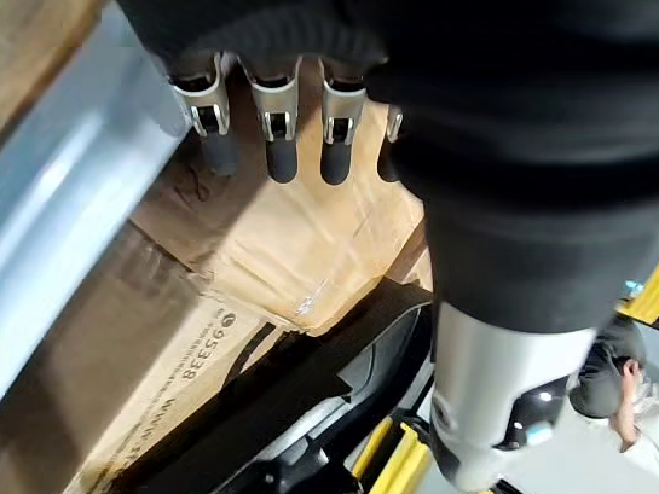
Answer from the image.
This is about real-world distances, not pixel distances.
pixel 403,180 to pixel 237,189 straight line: 5.3 inches.
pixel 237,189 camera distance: 7.5 inches.
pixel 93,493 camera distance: 7.6 inches.
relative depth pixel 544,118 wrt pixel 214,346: -6.5 inches.
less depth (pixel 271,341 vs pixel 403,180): Pixel 403,180.
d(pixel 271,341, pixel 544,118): 9.2 inches.
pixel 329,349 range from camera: 10.9 inches.
